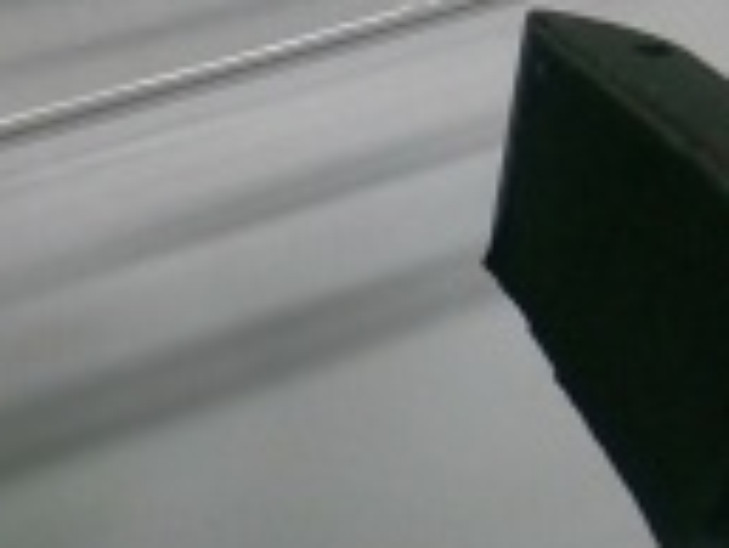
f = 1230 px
Seen from the camera, pixel <313, 403> lies at a depth of 15 centimetres.
Between pixel <313, 403> and pixel <234, 533>, the distance is 2 centimetres.
In this image, the depth of pixel <613, 183> is roughly 10 centimetres.
The distance separating pixel <149, 302> and pixel <189, 98> is roughly 3 centimetres.
The scene depth at pixel <381, 48> is 18 centimetres.
